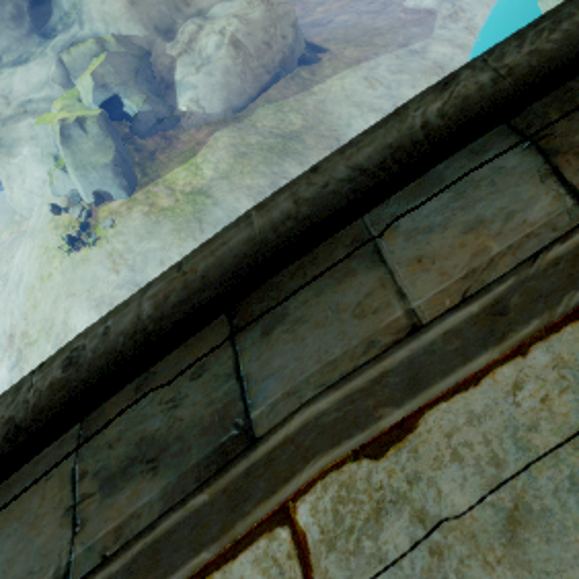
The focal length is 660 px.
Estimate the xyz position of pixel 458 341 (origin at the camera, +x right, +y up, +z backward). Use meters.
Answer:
(0.33, -0.10, -1.27)

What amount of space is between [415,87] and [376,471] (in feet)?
114

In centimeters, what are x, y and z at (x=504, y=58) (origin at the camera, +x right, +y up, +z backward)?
(60, 65, -169)

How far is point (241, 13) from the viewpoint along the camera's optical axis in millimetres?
34340

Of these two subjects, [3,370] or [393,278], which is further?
[3,370]

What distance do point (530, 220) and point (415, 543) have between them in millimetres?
684

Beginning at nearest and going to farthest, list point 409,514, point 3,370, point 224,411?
1. point 409,514
2. point 224,411
3. point 3,370

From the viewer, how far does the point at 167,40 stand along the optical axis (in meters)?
34.7

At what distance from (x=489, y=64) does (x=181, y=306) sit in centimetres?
108

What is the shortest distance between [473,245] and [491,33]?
39.3 m

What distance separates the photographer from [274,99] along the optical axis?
3378 centimetres

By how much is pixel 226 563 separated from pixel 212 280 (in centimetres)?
76

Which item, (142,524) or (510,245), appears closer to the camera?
(510,245)

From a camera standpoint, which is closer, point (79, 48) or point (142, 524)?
point (142, 524)

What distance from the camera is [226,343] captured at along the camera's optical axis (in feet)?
5.80

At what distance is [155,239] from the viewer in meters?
30.2

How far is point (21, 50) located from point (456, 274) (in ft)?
135

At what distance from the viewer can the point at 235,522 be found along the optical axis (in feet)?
4.43

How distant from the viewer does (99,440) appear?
6.03 feet

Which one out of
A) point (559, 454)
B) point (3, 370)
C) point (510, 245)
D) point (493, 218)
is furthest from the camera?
point (3, 370)

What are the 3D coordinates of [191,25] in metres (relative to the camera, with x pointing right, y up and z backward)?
(-5.02, 14.11, -34.61)

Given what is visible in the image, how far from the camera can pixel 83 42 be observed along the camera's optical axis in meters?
35.6

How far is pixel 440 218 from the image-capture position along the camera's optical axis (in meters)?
1.55
